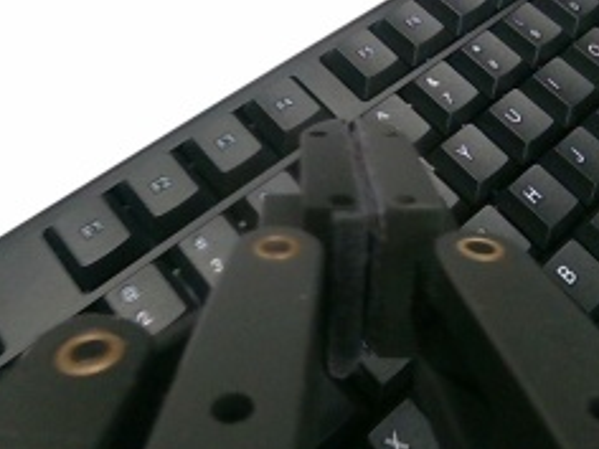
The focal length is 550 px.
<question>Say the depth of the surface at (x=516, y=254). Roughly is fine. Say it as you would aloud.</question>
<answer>Eight centimetres</answer>
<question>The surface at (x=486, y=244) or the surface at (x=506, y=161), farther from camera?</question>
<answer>The surface at (x=506, y=161)</answer>
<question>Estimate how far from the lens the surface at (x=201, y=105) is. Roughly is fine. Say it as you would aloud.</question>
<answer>Seventeen centimetres</answer>
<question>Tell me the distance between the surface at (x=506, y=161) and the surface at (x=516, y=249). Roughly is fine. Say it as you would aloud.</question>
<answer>Seven centimetres</answer>
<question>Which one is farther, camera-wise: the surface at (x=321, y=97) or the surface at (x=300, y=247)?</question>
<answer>The surface at (x=321, y=97)</answer>
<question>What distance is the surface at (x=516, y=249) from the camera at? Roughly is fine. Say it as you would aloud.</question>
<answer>Eight centimetres</answer>
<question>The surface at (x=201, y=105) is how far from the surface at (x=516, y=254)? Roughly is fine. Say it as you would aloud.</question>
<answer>Twelve centimetres</answer>
